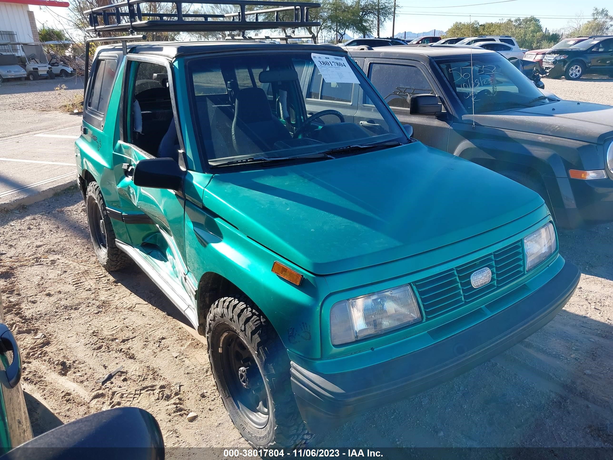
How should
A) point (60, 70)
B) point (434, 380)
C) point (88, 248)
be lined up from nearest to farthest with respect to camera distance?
point (434, 380) < point (88, 248) < point (60, 70)

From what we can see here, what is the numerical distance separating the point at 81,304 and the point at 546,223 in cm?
367

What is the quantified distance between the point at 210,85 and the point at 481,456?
2.70 m

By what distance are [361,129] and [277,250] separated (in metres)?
1.55

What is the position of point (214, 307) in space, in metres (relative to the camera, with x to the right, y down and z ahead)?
(-0.49, 0.42, 2.55)

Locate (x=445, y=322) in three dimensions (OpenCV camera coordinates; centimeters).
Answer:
(65, 43, 223)

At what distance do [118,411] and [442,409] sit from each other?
2123 mm

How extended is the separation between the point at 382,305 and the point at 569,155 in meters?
3.18

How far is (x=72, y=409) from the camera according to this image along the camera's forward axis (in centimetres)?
293

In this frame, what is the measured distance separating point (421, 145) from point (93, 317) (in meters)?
2.95

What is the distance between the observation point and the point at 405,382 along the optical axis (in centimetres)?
201

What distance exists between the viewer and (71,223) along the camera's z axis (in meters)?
6.07

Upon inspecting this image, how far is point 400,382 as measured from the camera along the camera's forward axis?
201 centimetres

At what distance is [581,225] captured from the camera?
14.5ft

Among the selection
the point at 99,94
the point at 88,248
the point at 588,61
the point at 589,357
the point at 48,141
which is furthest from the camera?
the point at 588,61

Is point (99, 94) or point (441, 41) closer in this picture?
point (99, 94)

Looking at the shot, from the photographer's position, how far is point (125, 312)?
3.97 m

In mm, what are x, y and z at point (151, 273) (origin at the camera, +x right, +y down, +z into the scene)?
(-1165, 329, 3555)

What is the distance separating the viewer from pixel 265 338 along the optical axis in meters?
2.21

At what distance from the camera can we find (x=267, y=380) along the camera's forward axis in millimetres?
2178

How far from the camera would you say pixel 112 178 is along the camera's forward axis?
387 cm

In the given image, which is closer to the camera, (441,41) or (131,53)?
(131,53)

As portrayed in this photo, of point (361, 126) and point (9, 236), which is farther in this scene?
point (9, 236)
